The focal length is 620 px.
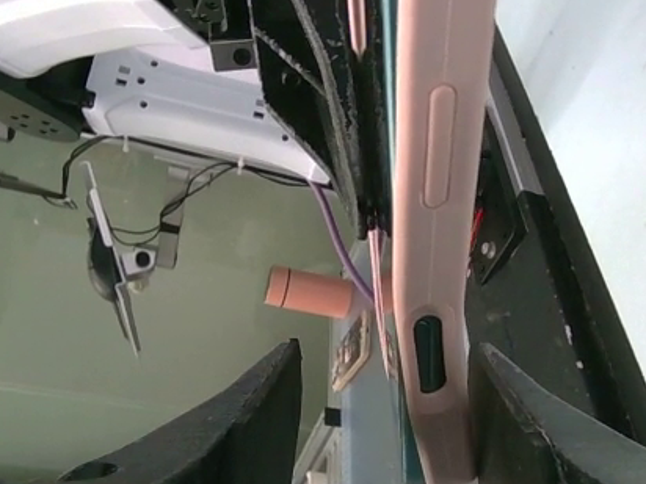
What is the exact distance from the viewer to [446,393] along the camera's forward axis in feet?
0.360

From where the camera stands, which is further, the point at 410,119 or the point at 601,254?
the point at 601,254

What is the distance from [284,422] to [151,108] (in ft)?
1.374

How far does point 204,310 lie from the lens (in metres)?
1.194

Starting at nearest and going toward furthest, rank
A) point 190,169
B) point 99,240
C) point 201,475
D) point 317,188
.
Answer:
point 201,475 → point 317,188 → point 99,240 → point 190,169

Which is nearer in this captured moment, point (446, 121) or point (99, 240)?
point (446, 121)

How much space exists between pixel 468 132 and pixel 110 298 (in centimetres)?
83.2

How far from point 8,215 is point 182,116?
0.821 meters

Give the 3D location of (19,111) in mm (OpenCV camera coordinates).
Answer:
(-218, -93, 472)

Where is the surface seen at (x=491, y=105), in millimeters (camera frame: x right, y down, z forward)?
(161, -130, 580)

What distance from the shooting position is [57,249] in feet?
3.893

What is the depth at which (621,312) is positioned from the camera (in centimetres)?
33.7

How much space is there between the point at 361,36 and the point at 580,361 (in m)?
0.289

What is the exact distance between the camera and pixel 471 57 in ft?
0.249

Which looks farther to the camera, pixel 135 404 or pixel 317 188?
pixel 135 404

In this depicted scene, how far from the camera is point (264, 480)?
0.310 feet

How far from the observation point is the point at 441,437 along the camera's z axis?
0.117 m

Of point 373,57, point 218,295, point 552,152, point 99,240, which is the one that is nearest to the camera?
point 373,57

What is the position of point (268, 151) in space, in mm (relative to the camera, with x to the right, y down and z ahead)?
(-43, -73, 510)

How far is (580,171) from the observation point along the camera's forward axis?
41.7cm

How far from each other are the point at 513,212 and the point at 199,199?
2.257 feet

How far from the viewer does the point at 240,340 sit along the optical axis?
1.214m

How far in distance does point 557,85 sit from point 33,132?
41.3 cm
